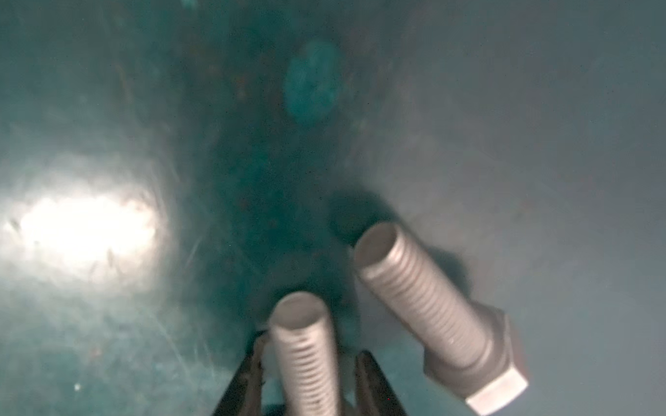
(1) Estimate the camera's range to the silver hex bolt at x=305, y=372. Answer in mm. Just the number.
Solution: 85
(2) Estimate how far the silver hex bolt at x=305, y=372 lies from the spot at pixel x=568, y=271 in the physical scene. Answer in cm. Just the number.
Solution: 9
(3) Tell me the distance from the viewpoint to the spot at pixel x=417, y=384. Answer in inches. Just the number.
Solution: 5
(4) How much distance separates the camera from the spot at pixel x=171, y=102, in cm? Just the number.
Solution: 6
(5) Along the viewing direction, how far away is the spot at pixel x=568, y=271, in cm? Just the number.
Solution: 11
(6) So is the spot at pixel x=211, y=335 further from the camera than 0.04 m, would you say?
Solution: Yes.
